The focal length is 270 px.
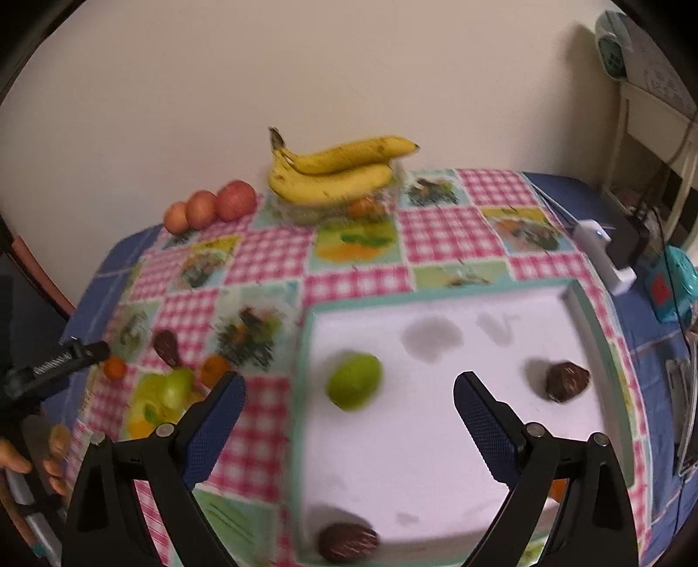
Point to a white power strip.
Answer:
(604, 255)

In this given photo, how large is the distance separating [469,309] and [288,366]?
189 mm

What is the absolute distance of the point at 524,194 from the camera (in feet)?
1.163

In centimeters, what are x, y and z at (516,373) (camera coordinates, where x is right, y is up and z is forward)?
(15.3, -6.7, 20.1)

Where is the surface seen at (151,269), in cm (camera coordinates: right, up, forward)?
(-38.1, 5.9, 41.8)

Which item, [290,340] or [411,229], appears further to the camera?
[411,229]

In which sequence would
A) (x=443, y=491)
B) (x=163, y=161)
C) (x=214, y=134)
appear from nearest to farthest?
(x=443, y=491), (x=214, y=134), (x=163, y=161)

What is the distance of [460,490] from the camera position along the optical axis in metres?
0.156

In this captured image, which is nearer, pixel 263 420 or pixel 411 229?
pixel 263 420

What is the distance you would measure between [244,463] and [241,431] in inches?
1.29

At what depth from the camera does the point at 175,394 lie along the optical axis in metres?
0.223

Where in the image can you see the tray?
(585, 305)

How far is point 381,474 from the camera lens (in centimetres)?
17.8

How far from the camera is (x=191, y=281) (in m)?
0.362

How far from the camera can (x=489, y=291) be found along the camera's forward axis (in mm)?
235

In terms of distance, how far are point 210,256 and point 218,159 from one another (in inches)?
8.68

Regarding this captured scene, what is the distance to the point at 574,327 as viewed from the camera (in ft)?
0.681

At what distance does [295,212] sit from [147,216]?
1.638 feet

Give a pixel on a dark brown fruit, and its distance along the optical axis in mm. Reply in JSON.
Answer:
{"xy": [566, 382], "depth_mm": 157}

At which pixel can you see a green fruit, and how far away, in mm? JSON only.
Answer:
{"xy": [354, 387], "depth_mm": 194}

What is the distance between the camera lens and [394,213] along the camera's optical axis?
1.198 ft
